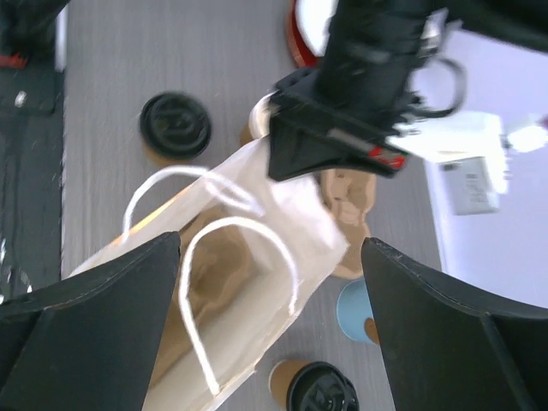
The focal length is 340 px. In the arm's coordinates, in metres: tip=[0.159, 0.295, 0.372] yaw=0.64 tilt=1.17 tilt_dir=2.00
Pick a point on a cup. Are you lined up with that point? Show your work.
Cup: pixel (354, 312)
Where the gripper would land if it went straight down: (153, 273)
Gap right in the image ≈ 0.309 m
Gap up in the image ≈ -0.054 m
Image right, in the arm's axes = (cos(yaw), sin(yaw)) = (cos(0.64), sin(0.64)) = (0.802, 0.597)
Image up, in the arm's axes = (-sin(yaw), cos(yaw)) = (-0.597, 0.802)
Move = gap right · image right + gap up · image up = 0.309 · (0.802, 0.597) + (-0.054) · (-0.597, 0.802) = (0.280, 0.141) m
New position = tip + move = (0.159, 0.295) + (0.280, 0.141) = (0.439, 0.436) m
Length of the move = √(0.280² + 0.141²) = 0.313 m
Lined up (within 0.02 m)? 0.313 ≥ 0.02, so no
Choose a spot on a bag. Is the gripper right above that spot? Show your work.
Bag: pixel (284, 214)
Where the gripper would land if it went straight down: (153, 273)
Gap right in the image ≈ 0.078 m
Gap up in the image ≈ 0.048 m
Image right, in the arm's axes = (cos(yaw), sin(yaw)) = (cos(0.64), sin(0.64)) = (0.802, 0.597)
Image up, in the arm's axes = (-sin(yaw), cos(yaw)) = (-0.597, 0.802)
Move = gap right · image right + gap up · image up = 0.078 · (0.802, 0.597) + 0.048 · (-0.597, 0.802) = (0.034, 0.085) m
New position = tip + move = (0.159, 0.295) + (0.034, 0.085) = (0.193, 0.380) m
Length of the move = √(0.034² + 0.085²) = 0.092 m
Lined up (within 0.02 m)? 0.092 ≥ 0.02, so no
